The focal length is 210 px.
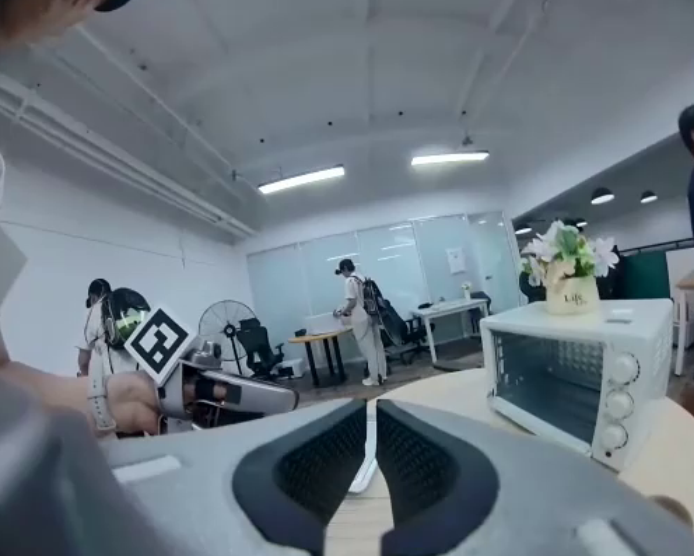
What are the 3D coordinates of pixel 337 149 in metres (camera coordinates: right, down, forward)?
(-0.186, -2.155, 3.314)

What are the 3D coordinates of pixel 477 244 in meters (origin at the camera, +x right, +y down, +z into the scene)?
(2.620, -0.725, 3.798)

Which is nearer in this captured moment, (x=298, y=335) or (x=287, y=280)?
(x=298, y=335)

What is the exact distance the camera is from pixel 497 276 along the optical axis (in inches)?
144.91

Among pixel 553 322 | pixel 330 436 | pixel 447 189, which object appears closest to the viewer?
pixel 330 436

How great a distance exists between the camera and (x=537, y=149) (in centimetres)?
246.6

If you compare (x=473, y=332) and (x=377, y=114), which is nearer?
(x=377, y=114)

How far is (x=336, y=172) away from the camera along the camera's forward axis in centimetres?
293.4

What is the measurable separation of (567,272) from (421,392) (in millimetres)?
630

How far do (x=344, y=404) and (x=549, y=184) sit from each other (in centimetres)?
444.7

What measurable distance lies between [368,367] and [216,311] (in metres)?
2.398

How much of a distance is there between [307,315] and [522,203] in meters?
4.750

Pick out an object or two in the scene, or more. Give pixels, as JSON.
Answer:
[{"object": "white toaster oven", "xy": [577, 364]}]

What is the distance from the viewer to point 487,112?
2507 millimetres

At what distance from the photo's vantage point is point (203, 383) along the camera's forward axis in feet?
0.601

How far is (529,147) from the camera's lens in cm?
262.0

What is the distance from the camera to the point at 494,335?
498 mm

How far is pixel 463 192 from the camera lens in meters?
3.884
